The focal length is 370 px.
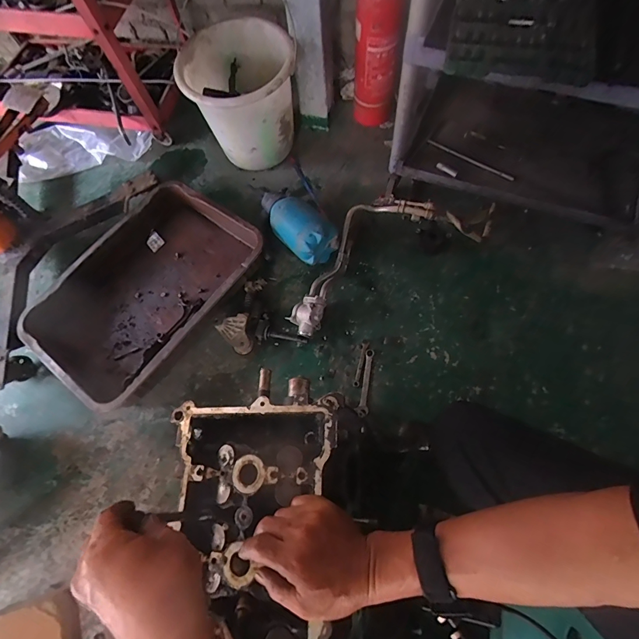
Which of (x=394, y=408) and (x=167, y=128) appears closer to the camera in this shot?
(x=394, y=408)

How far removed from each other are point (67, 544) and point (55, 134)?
4.128 feet

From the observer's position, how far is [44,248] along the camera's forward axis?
115.3 centimetres

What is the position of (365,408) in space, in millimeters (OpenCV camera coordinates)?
(121, 232, 963)

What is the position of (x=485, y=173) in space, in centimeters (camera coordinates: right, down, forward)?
(46.1, -40.5, 102.5)

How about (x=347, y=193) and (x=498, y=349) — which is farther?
(x=347, y=193)

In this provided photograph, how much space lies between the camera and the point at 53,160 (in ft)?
4.160

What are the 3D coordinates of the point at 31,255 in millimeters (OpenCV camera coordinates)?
(-881, -197, 1133)

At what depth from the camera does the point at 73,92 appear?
4.092ft

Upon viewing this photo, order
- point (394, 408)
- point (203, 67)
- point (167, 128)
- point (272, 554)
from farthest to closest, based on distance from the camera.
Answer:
1. point (167, 128)
2. point (203, 67)
3. point (394, 408)
4. point (272, 554)

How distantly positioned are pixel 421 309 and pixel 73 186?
1.260m

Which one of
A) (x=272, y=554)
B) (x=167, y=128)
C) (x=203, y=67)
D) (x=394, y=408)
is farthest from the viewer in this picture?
(x=167, y=128)

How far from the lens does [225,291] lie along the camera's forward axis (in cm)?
105.1

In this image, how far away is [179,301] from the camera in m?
1.087

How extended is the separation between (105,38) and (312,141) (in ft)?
1.998

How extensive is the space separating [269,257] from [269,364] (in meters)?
0.328

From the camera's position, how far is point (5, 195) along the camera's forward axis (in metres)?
1.057

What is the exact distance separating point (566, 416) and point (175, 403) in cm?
101.5

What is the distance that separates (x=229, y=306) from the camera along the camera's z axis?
103.1 cm

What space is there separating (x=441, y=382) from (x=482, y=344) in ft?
0.561

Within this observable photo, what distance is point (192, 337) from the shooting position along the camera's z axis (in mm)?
968

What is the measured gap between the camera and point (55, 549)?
2.843ft

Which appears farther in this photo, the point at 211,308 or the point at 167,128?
the point at 167,128
